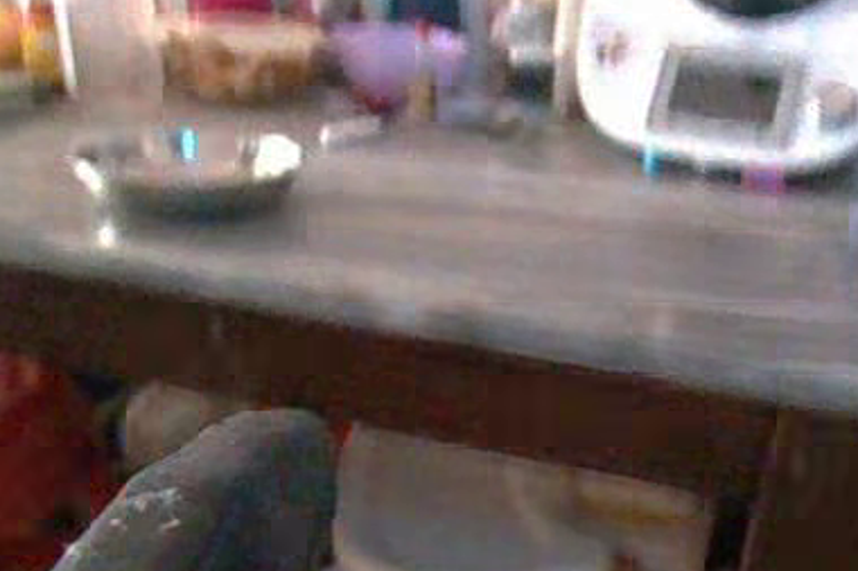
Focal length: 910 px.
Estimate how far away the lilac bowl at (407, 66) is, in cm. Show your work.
True span ≈ 11.9 cm
Edge pixels: (342, 66), (461, 66)
Span in the image = 461 - 342 = 119 px
Depth = focal length × true span / span in the image = 910 × 11.9 / 119 = 91.0 cm
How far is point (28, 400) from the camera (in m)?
0.827
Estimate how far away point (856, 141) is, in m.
0.723
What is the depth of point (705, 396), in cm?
44.1
